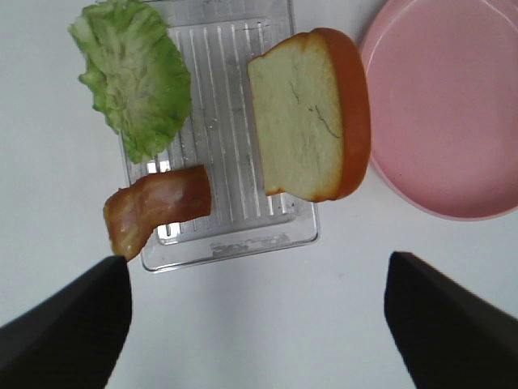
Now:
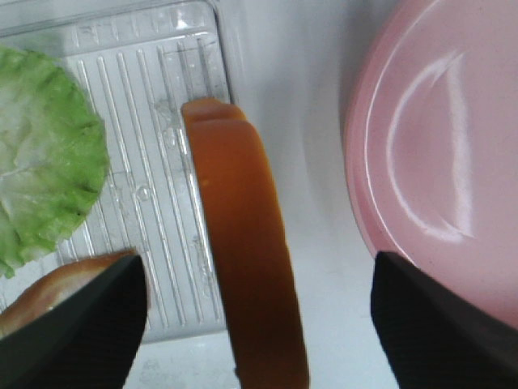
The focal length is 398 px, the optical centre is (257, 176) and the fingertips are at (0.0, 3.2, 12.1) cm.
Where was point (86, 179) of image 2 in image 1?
[175, 112]
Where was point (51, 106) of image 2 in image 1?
[159, 58]
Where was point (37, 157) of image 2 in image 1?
[148, 91]
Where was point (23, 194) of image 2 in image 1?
[140, 114]
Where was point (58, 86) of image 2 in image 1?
[165, 45]
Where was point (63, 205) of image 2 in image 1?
[160, 127]
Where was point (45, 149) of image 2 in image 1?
[153, 87]
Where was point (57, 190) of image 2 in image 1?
[158, 115]
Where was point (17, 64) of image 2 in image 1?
[152, 23]
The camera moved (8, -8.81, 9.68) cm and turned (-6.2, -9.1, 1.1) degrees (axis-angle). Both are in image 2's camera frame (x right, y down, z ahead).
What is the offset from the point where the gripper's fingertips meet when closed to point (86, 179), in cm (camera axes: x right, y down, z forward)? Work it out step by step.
Match in image 1: (175, 112)
Lens distortion: small
With the camera's turn undone = (175, 112) rotated by (6.2, 9.1, -1.1) degrees = (237, 70)
Parallax in x = 237 - 86 = 151 px
Pixels from centre = 237 - 257 = -20 px
Depth = (focal length * move right - pixels from centre * move ahead) / parallax = (398 * 8 - (-20) * 9.68) / 151 = (3184 - (-193.6)) / 151 = 3377.6 / 151 = 22.4 cm
Right of the camera = (x - centre x) * depth / focal length = (86 - 257) * 22.4 / 398 = -9.6 cm
Down from the camera = (y - centre y) * depth / focal length = (179 - 176) * 22.4 / 398 = 0.2 cm
From the fingertips = (right, down, depth) - fingertips = (-9.6, 0.2, 22.4) - (0.0, 3.2, 12.1) = (-9.6, -3.0, 10.3) cm
If I closed now, would that point be between the fingertips? no
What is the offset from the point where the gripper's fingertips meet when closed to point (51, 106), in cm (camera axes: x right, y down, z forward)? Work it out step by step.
Match in image 1: (159, 58)
Lens distortion: small
With the camera's turn undone = (159, 58) rotated by (6.2, 9.1, -1.1) degrees = (219, 15)
Parallax in x = 219 - 51 = 168 px
Pixels from centre = 219 - 257 = -38 px
Depth = (focal length * move right - pixels from centre * move ahead) / parallax = (398 * 8 - (-38) * 9.68) / 168 = (3184 - (-367.84)) / 168 = 3551.84 / 168 = 21.1 cm
Right of the camera = (x - centre x) * depth / focal length = (51 - 257) * 21.1 / 398 = -10.9 cm
Down from the camera = (y - centre y) * depth / focal length = (106 - 176) * 21.1 / 398 = -3.7 cm
From the fingertips = (right, down, depth) - fingertips = (-10.9, -3.7, 21.1) - (0.0, 3.2, 12.1) = (-10.9, -6.9, 9.0) cm
If I closed now, would that point be between the fingertips? no
